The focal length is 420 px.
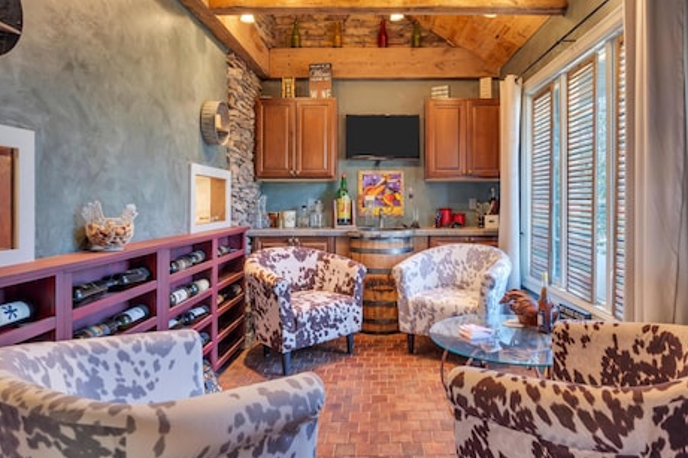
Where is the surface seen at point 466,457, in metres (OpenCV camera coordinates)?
(0.34, 0.63, 1.17)

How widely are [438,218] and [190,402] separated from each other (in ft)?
13.2

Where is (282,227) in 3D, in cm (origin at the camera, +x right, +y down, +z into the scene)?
(-65, -3, 472)

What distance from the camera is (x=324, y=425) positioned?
2.46 meters

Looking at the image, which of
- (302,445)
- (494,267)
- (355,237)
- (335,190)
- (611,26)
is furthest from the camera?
(335,190)

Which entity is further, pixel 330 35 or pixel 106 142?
pixel 330 35

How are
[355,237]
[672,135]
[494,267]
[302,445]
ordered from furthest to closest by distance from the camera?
[355,237], [494,267], [672,135], [302,445]

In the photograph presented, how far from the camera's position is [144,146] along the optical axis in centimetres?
262

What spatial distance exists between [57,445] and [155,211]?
198 centimetres

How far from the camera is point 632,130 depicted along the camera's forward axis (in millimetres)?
1800

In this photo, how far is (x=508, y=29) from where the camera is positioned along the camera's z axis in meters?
3.62

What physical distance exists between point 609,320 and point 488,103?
2734mm

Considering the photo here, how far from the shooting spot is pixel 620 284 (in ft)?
7.54

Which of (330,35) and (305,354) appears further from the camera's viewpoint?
(330,35)

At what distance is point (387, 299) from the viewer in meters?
3.95

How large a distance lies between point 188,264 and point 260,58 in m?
2.53

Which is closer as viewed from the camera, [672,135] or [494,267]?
[672,135]

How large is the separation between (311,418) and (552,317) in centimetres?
161

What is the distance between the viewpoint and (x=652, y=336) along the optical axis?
1423 millimetres

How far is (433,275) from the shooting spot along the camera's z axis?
3.80 metres

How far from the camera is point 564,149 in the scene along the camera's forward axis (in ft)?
9.86

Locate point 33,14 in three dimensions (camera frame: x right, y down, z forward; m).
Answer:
(-1.25, -0.88, 1.77)

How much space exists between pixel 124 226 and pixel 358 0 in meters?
2.13
